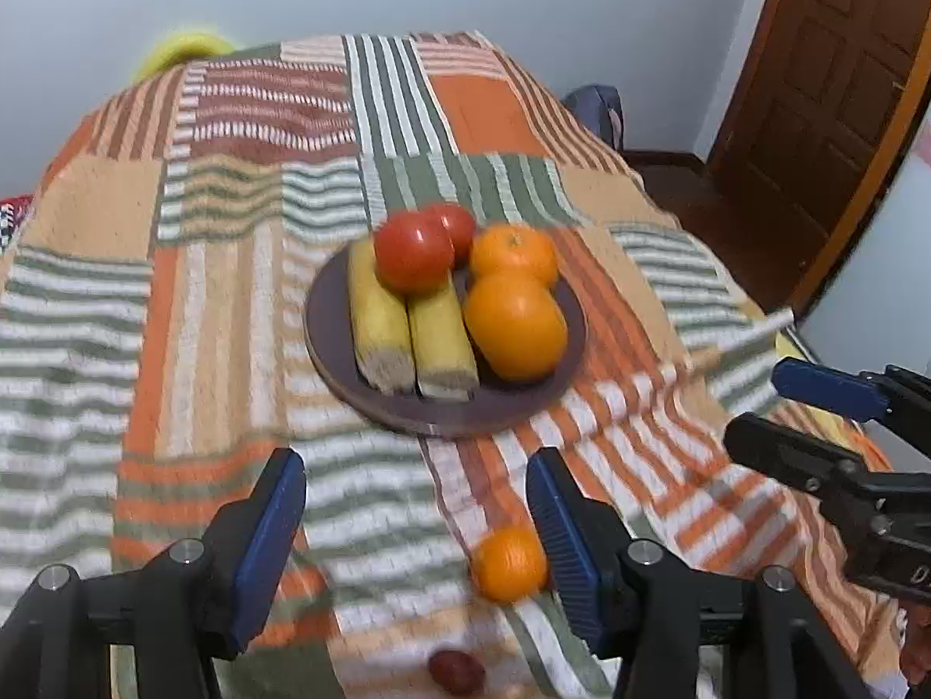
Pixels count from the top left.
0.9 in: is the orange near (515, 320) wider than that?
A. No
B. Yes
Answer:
B
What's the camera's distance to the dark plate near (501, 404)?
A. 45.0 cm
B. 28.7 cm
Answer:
B
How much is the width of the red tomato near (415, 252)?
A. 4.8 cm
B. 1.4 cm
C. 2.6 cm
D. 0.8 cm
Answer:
A
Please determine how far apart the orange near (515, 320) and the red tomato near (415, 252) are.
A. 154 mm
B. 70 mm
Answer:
B
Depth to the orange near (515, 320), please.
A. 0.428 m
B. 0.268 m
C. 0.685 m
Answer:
B
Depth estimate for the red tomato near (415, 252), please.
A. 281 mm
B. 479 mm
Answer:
A
